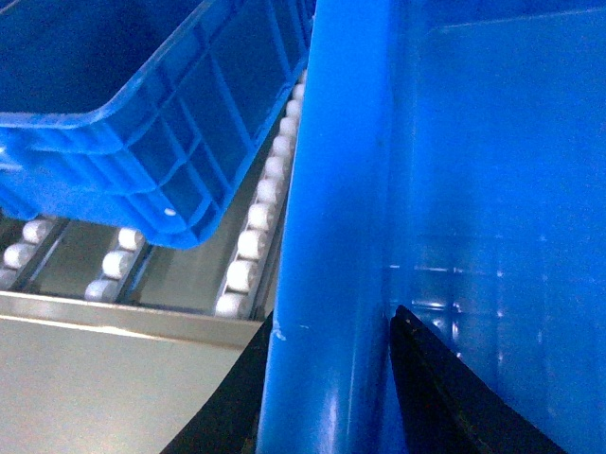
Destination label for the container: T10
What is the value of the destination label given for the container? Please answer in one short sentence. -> The destination label is T10.
Tell me how far into the scene the blue box located at (143,105) sits, measured from the camera. Roughly is fine. -> 273 mm
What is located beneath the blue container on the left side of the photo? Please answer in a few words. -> Rows of pale rollers.
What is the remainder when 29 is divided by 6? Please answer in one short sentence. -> The remainder is 5.
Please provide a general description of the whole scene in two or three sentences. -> Two blue containers with rounded edges are visible, one filling much of the right side and another at the upper left. Rows of pale rollers and a grey metal rail can be seen between and below them. Dark gripper parts appear at the bottom of the view.
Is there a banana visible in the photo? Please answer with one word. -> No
